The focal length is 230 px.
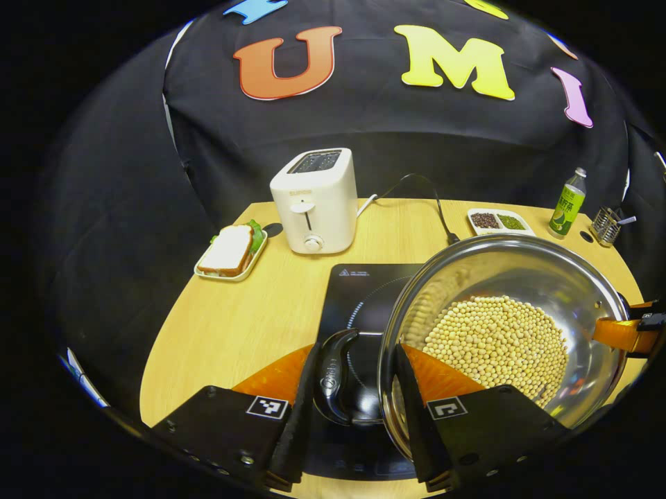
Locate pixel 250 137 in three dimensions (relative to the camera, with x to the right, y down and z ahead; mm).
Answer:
(-237, -341, 503)

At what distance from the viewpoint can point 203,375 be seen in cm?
23.8

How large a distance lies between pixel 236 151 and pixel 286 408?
2.150 ft

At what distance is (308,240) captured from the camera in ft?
1.214

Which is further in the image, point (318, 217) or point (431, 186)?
point (431, 186)

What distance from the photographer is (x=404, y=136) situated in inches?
18.28

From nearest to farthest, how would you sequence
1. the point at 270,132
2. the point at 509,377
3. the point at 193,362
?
the point at 509,377
the point at 193,362
the point at 270,132

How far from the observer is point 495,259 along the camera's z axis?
0.570 feet

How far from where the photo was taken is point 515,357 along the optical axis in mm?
131

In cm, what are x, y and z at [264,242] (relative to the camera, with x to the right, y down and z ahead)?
(-13.9, -1.7, 43.4)

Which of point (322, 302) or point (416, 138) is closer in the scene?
point (322, 302)

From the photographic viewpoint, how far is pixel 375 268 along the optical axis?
0.991 ft

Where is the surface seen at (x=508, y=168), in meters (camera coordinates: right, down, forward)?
(0.490, -0.272, 0.446)

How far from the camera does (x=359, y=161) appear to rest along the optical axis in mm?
525

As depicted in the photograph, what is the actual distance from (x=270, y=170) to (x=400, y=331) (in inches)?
22.67

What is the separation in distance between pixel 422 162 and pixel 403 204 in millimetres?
145

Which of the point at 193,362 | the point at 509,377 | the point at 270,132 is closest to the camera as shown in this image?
the point at 509,377

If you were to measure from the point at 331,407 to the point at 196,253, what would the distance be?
0.703 metres

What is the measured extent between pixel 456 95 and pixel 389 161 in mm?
290

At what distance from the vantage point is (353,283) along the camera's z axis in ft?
0.950

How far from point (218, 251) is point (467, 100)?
710mm

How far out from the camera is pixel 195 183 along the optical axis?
589mm

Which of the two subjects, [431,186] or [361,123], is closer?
[361,123]
